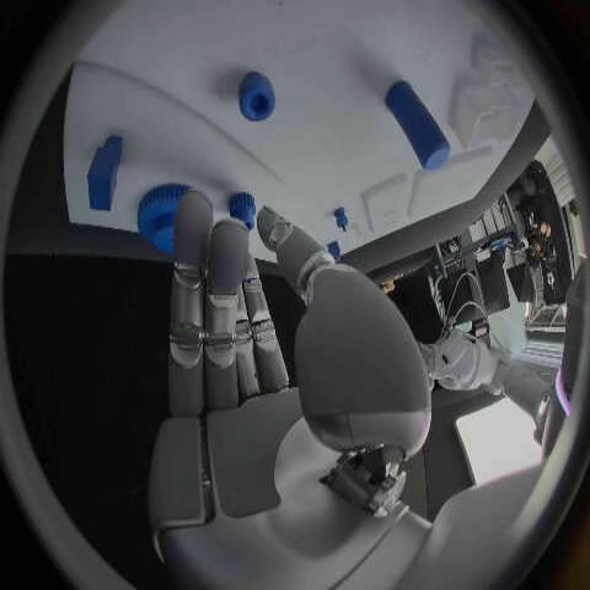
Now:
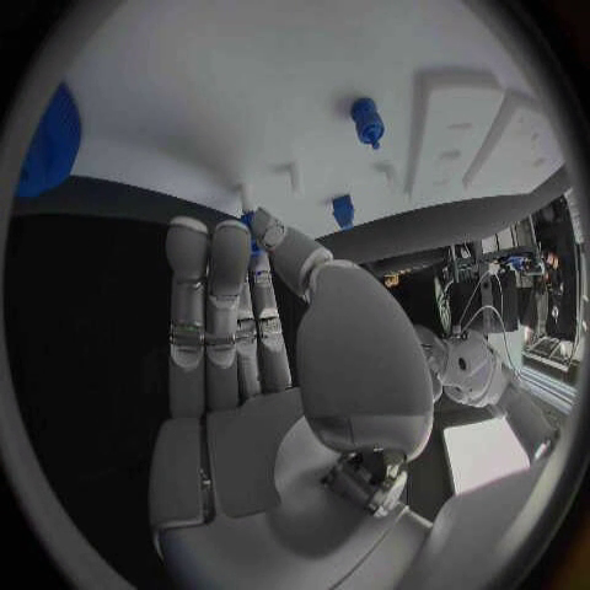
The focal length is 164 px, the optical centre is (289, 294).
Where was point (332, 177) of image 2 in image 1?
[326, 236]
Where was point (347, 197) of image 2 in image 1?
[335, 242]
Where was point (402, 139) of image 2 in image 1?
[361, 213]
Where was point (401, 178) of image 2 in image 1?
[366, 226]
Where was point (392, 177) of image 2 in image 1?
[360, 228]
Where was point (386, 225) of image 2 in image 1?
[366, 248]
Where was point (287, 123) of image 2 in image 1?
[304, 222]
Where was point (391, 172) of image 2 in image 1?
[359, 226]
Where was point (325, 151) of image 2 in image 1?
[321, 227]
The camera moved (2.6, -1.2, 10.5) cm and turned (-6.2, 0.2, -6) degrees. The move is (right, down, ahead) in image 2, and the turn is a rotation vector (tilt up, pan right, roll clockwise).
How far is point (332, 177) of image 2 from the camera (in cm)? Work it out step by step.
Match in image 1: (326, 236)
Lens distortion: too large to triangulate
Estimated depth ~ 11.4 cm
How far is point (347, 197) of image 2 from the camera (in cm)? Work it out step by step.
Match in image 1: (335, 242)
Lens distortion: too large to triangulate
Estimated depth ~ 13.8 cm
